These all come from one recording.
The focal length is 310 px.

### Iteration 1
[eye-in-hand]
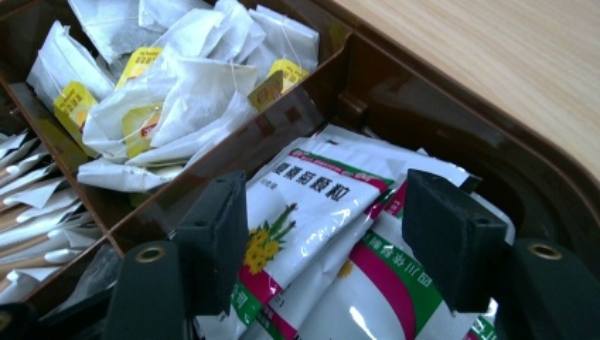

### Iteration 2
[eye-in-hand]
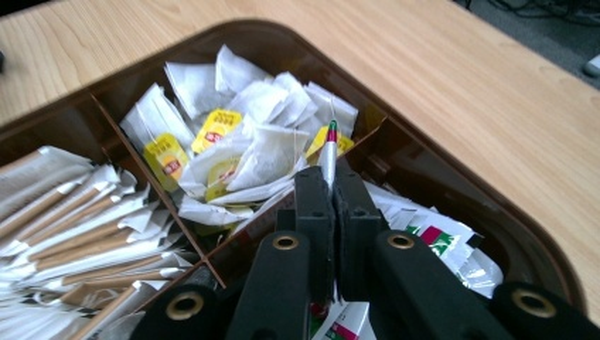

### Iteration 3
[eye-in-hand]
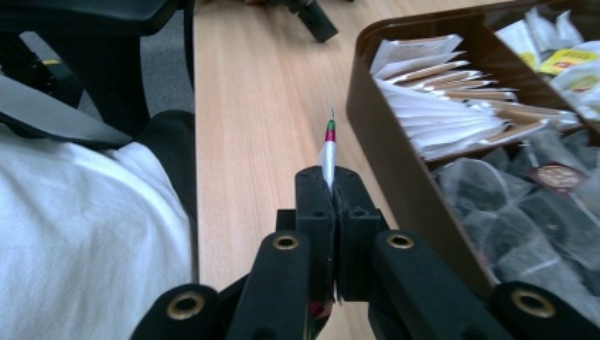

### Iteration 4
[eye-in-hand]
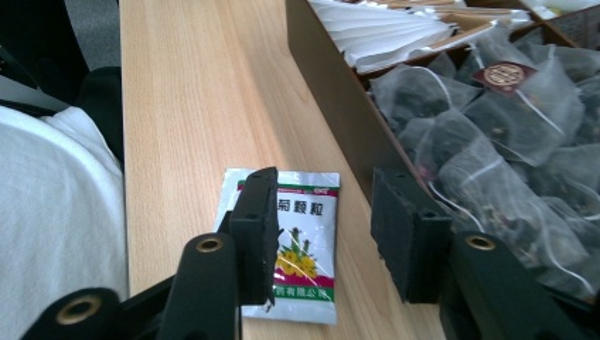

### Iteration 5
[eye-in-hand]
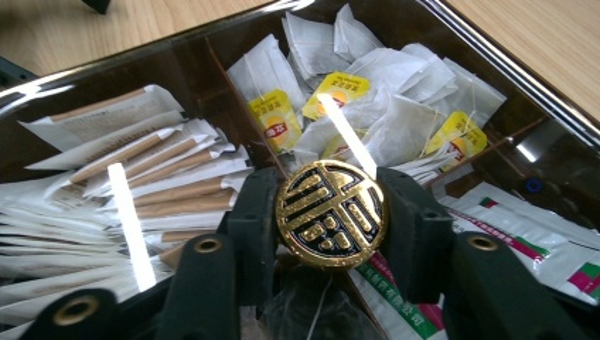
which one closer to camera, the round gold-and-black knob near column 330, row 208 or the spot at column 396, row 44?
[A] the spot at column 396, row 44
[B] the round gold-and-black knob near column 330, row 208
[B] the round gold-and-black knob near column 330, row 208
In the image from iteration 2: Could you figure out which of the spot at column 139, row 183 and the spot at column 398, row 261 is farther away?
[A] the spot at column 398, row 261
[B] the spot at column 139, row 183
[B] the spot at column 139, row 183
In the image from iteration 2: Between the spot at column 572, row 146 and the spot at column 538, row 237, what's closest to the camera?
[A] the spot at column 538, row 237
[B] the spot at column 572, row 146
[A] the spot at column 538, row 237
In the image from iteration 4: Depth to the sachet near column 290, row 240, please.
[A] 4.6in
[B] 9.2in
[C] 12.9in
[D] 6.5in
[D] 6.5in
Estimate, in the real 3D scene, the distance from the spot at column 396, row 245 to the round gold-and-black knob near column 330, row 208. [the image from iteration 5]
0.8in
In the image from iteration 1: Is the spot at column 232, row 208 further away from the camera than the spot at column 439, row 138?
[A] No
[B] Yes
[A] No
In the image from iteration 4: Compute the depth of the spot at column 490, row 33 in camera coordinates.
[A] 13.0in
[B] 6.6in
[B] 6.6in
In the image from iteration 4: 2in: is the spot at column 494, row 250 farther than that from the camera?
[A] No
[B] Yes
[B] Yes
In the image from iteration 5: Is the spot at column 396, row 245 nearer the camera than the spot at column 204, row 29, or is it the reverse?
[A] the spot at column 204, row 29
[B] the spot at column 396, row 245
[B] the spot at column 396, row 245
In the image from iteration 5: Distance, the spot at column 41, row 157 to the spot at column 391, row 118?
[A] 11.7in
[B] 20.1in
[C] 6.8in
[C] 6.8in
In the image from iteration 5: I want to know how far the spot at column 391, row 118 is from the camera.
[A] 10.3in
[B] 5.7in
[B] 5.7in
